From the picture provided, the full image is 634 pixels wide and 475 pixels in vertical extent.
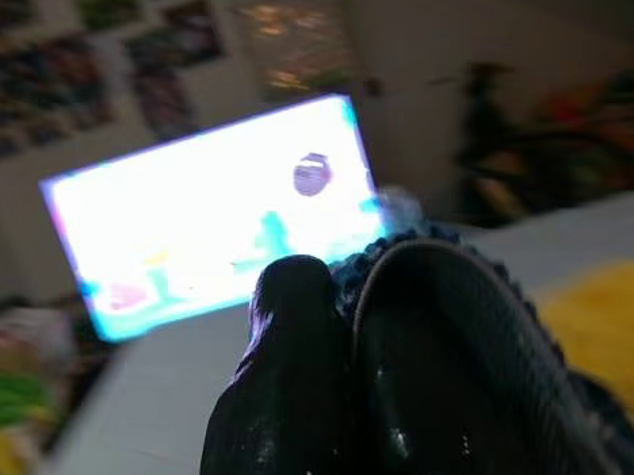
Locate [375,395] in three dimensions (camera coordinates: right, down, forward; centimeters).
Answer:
(0.7, 1.8, 6.3)

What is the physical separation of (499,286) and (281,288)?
3.1cm

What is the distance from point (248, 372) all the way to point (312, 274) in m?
0.02

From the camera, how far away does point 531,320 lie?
75 mm

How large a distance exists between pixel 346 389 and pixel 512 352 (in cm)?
2.5

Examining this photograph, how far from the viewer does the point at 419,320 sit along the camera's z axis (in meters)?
0.07

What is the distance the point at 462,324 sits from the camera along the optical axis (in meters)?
0.08

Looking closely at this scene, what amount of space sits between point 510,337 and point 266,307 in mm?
34

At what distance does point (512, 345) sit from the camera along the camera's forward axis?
0.07 meters

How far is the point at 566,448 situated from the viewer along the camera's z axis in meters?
0.07

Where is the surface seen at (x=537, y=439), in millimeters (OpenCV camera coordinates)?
(27, 25, 68)

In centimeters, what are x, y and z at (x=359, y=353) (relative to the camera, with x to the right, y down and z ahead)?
(0.5, 1.5, 7.0)

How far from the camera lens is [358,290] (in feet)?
0.26

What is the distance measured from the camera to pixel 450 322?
79mm

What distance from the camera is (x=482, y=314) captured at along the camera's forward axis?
3.04 inches

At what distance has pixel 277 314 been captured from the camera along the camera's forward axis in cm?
7.3
